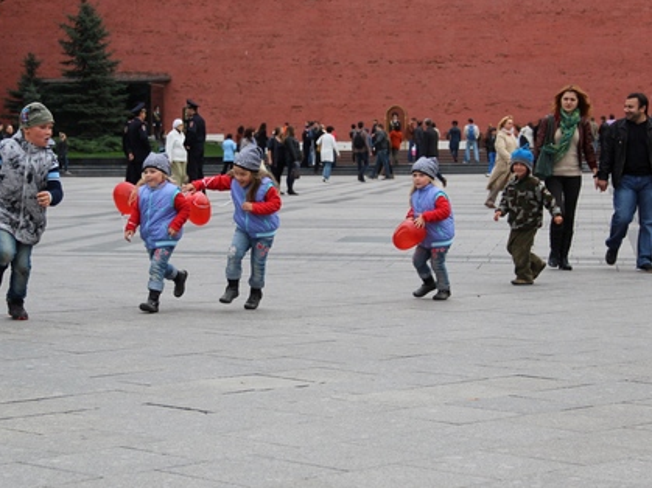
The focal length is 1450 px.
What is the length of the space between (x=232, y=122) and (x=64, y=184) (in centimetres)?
1351

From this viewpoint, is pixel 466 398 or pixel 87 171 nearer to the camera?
pixel 466 398

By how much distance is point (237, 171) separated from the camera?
8.80 m

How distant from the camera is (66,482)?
428 cm

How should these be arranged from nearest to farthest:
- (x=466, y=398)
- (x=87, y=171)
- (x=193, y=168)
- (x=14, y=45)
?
(x=466, y=398) → (x=193, y=168) → (x=87, y=171) → (x=14, y=45)

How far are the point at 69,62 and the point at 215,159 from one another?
18.9 feet

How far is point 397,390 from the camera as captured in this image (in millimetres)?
5858

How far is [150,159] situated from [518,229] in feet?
9.97

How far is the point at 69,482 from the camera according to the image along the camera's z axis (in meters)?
4.28

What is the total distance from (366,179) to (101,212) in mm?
14904

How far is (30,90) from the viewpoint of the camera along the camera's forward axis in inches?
1629

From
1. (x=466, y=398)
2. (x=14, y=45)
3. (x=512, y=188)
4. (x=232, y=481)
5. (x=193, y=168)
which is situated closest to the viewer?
(x=232, y=481)

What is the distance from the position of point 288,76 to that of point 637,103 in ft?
103

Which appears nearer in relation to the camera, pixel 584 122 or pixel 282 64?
pixel 584 122

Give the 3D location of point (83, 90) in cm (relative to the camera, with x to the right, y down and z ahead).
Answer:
(-704, -445, 4176)

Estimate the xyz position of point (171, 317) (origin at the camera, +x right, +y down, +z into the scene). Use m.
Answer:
(-0.88, 0.42, 8.25)

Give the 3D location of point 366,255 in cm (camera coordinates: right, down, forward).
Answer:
(35, 10, 1243)

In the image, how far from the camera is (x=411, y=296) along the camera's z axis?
957 cm

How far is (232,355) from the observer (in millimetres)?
6796

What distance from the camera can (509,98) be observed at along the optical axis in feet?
136

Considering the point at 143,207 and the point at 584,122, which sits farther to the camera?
the point at 584,122

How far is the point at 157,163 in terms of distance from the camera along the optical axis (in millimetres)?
8687

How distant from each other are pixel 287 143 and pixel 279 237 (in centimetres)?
995
